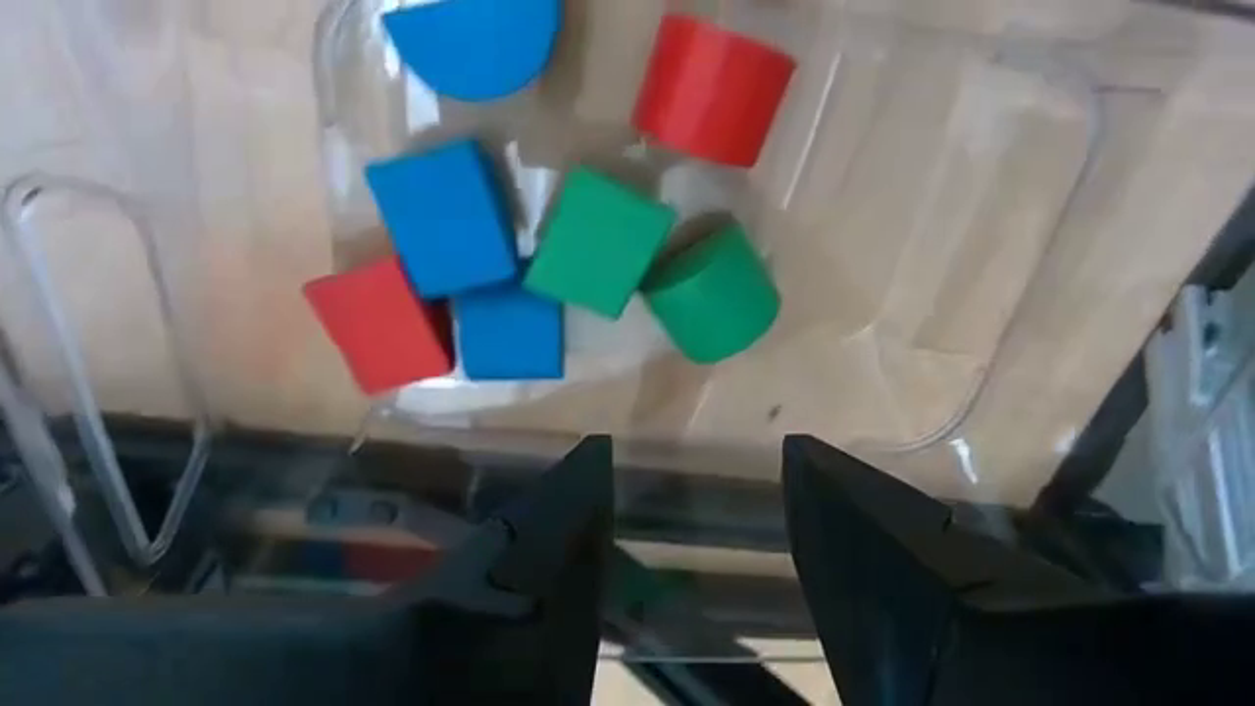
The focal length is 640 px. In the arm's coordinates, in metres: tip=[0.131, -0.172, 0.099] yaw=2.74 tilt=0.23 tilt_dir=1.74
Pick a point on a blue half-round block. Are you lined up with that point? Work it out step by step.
Blue half-round block: at (473, 46)
Spot straight below the gripper: (633, 280)
Gap right in the image ~ -0.037 m
Gap up in the image ~ 0.061 m
Image right, in the arm's axes = (cos(yaw), sin(yaw)) = (cos(2.74), sin(2.74)) = (-0.920, 0.391)
Image up, in the arm's axes = (-sin(yaw), cos(yaw)) = (-0.391, -0.920)
Move = gap right * image right + gap up * image up = -0.037 * (-0.920, 0.391) + 0.061 * (-0.391, -0.920) = (0.010, -0.071) m
New position = tip + move = (0.131, -0.172) + (0.010, -0.071) = (0.141, -0.243) m
Length of the move = sqrt(0.010**2 + (-0.071)**2) = 0.072 m
Lined up (within 0.02 m)? 0.072 >= 0.02, so no
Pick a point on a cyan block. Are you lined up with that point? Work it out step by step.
Cyan block: at (434, 187)
Spot straight below the gripper: (633, 280)
Gap right in the image ~ -0.050 m
Gap up in the image ~ 0.029 m
Image right, in the arm's axes = (cos(yaw), sin(yaw)) = (cos(2.74), sin(2.74)) = (-0.920, 0.391)
Image up, in the arm's axes = (-sin(yaw), cos(yaw)) = (-0.391, -0.920)
Move = gap right * image right + gap up * image up = -0.050 * (-0.920, 0.391) + 0.029 * (-0.391, -0.920) = (0.035, -0.046) m
New position = tip + move = (0.131, -0.172) + (0.035, -0.046) = (0.166, -0.218) m
Length of the move = sqrt(0.035**2 + (-0.046)**2) = 0.058 m
Lined up (within 0.02 m)? 0.058 >= 0.02, so no
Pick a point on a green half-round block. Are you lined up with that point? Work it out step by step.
Green half-round block: at (712, 297)
Spot straight below the gripper: (633, 280)
Gap right in the image ~ 0.023 m
Gap up in the image ~ -0.008 m
Image right, in the arm's axes = (cos(yaw), sin(yaw)) = (cos(2.74), sin(2.74)) = (-0.920, 0.391)
Image up, in the arm's axes = (-sin(yaw), cos(yaw)) = (-0.391, -0.920)
Move = gap right * image right + gap up * image up = 0.023 * (-0.920, 0.391) + (-0.008) * (-0.391, -0.920) = (-0.018, 0.016) m
New position = tip + move = (0.131, -0.172) + (-0.018, 0.016) = (0.113, -0.156) m
Length of the move = sqrt((-0.018)**2 + 0.016**2) = 0.024 m
Lined up (within 0.02 m)? 0.024 >= 0.02, so no
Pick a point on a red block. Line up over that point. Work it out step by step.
Red block: at (389, 330)
Spot straight below the gripper: (633, 280)
Gap right in the image ~ -0.070 m
Gap up in the image ~ -0.011 m
Image right, in the arm's axes = (cos(yaw), sin(yaw)) = (cos(2.74), sin(2.74)) = (-0.920, 0.391)
Image up, in the arm's axes = (-sin(yaw), cos(yaw)) = (-0.391, -0.920)
Move = gap right * image right + gap up * image up = -0.070 * (-0.920, 0.391) + (-0.011) * (-0.391, -0.920) = (0.069, -0.017) m
New position = tip + move = (0.131, -0.172) + (0.069, -0.017) = (0.200, -0.189) m
Length of the move = sqrt(0.069**2 + (-0.017)**2) = 0.071 m
Lined up before moving (within 0.02 m)? 0.071 >= 0.02, so no
